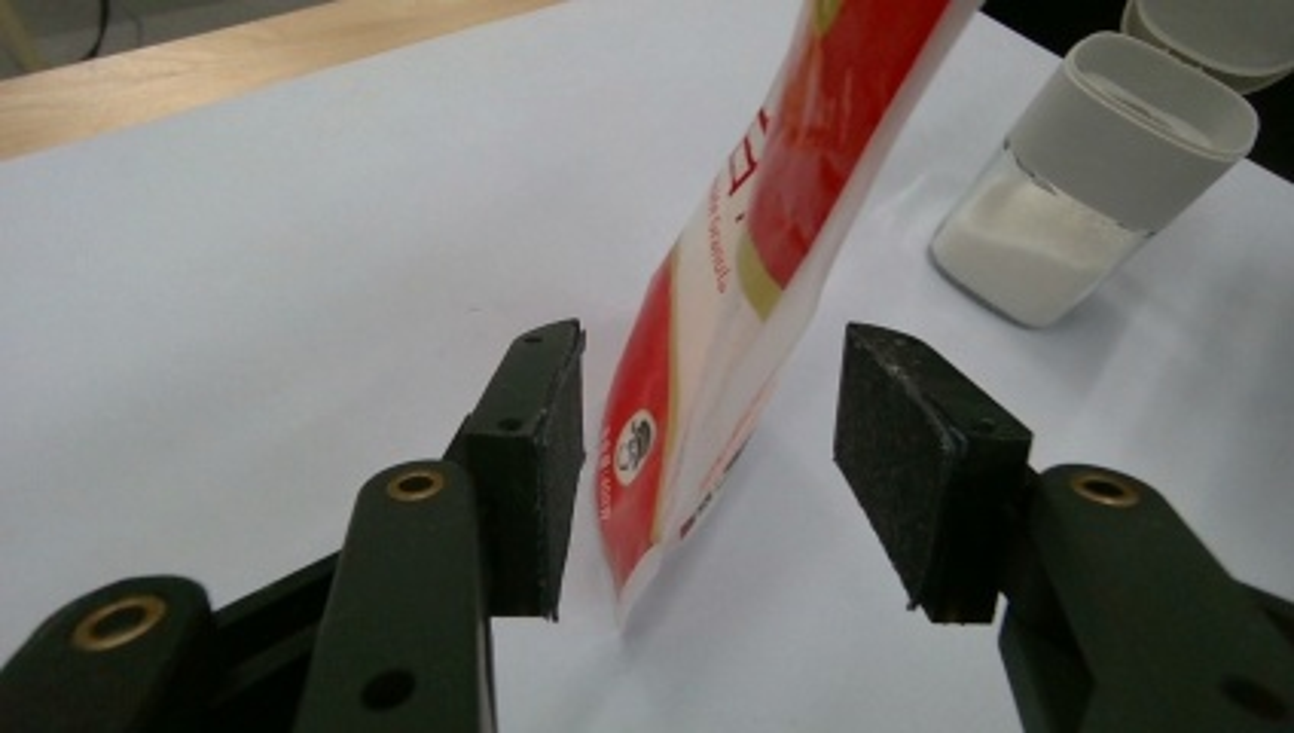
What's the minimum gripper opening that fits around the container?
Somewhere near 6.9 centimeters.
